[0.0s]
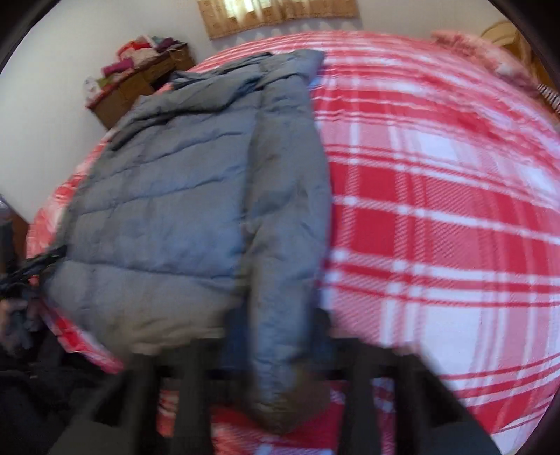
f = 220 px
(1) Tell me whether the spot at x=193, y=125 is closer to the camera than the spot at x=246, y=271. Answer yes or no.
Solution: No.
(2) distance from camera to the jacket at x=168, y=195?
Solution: 6.5 inches.
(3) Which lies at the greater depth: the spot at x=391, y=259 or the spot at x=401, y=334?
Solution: The spot at x=391, y=259.
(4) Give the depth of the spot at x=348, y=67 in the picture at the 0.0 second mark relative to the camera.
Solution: 10.2 inches.
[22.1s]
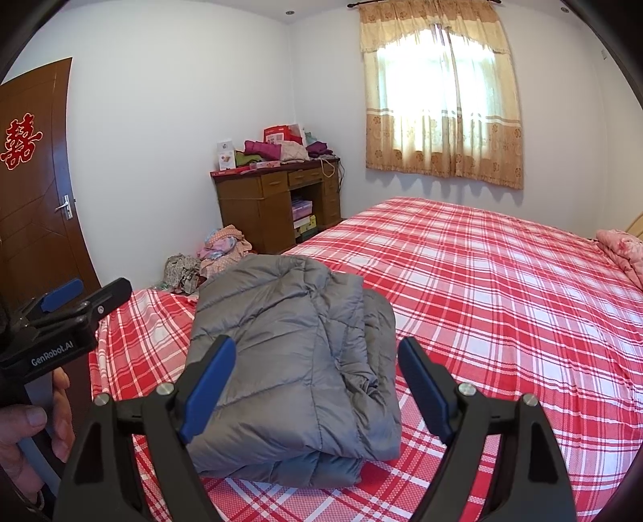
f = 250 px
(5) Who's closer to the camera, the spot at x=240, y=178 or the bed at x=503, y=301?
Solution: The bed at x=503, y=301.
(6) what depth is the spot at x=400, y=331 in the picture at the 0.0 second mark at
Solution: 3.4 inches.
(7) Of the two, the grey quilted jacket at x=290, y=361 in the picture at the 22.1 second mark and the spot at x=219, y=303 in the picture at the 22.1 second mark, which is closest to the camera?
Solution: The grey quilted jacket at x=290, y=361 in the picture at the 22.1 second mark.
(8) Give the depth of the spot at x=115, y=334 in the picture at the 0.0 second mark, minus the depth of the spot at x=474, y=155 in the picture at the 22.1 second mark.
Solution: -54.4 inches.
